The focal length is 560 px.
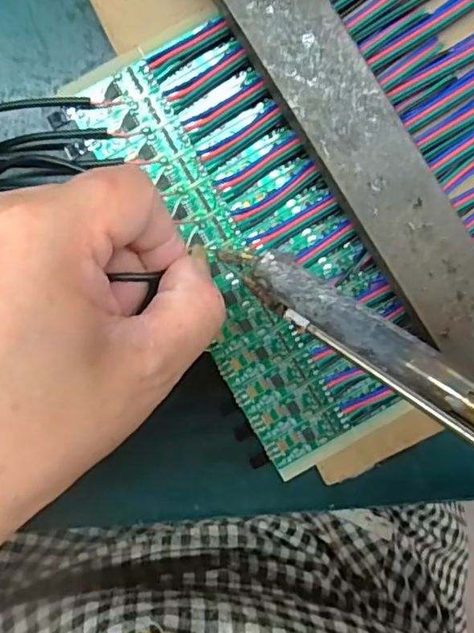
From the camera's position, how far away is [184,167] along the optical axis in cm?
19.9

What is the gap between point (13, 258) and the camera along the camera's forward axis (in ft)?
0.433

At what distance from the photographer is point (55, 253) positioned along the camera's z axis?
13.6cm

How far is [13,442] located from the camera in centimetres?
14.0

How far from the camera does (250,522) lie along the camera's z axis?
0.311 meters

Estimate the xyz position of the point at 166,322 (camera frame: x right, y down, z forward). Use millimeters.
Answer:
(-21, 2, 164)

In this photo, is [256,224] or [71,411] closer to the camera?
[71,411]

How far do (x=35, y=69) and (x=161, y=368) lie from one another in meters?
0.148

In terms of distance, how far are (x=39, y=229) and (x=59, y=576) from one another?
21.9cm

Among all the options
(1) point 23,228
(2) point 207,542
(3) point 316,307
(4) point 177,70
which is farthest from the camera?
(2) point 207,542

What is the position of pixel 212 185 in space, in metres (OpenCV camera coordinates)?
(-0.009, -0.048, 0.200)

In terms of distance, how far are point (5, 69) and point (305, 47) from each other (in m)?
0.129

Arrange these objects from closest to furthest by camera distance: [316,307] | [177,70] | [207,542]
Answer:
[316,307]
[177,70]
[207,542]

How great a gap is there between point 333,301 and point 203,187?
7.0 cm

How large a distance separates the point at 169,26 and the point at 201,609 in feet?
0.694

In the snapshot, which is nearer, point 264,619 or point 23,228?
point 23,228

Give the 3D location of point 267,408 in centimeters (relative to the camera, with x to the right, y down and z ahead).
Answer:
(1.1, 3.5, 21.2)

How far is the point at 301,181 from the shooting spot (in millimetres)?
200

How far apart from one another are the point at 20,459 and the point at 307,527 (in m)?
0.212

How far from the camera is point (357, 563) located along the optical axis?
322 millimetres

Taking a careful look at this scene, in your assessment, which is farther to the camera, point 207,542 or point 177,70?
point 207,542

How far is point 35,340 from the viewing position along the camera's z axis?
13.5 centimetres

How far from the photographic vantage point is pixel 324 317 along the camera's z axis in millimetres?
162
